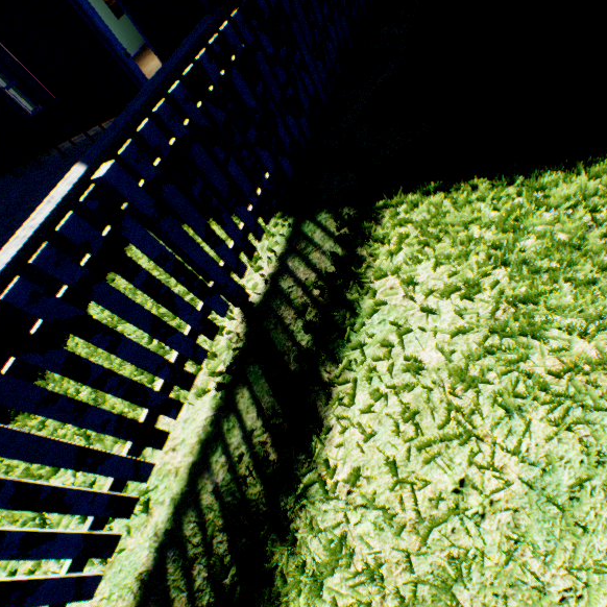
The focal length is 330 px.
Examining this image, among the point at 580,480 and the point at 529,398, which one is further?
the point at 529,398

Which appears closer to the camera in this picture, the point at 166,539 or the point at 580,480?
the point at 580,480

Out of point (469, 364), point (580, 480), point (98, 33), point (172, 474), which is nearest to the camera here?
point (580, 480)

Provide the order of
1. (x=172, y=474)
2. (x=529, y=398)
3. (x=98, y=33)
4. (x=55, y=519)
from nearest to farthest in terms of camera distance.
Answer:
(x=529, y=398), (x=172, y=474), (x=55, y=519), (x=98, y=33)

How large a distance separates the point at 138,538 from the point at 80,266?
1.77 metres

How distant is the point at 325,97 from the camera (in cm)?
397

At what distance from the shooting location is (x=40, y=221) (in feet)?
13.8

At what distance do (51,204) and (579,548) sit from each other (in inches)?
225

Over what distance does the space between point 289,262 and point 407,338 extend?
131cm

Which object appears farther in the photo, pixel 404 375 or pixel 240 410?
pixel 240 410

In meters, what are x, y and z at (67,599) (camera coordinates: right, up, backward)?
(-1.27, -1.59, -1.74)

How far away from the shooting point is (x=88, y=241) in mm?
1826

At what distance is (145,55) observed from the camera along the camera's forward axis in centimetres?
1383

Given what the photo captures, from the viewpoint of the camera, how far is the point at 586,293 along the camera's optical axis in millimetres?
1683

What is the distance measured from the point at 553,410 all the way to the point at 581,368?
240 mm

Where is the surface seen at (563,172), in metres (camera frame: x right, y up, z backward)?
(1.68, 0.84, -2.17)

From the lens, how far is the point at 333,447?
74.2 inches

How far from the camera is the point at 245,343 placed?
265 cm

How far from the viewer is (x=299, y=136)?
11.6 feet

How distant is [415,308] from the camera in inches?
83.4

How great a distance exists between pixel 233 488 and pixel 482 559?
1363 millimetres

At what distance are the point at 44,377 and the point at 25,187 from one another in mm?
9737

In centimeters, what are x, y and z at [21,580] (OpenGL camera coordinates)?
(-137, -134, -158)
